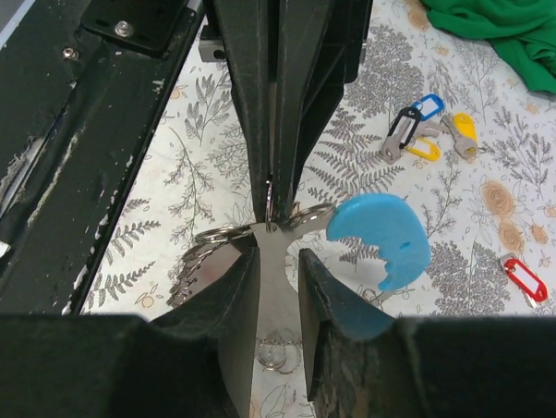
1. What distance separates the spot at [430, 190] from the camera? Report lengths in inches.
13.6 in
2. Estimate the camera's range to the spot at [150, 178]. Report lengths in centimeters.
27.7 cm
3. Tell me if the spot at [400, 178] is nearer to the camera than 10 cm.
no
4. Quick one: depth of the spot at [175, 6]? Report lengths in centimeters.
33.4 cm
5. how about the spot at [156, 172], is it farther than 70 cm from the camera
no
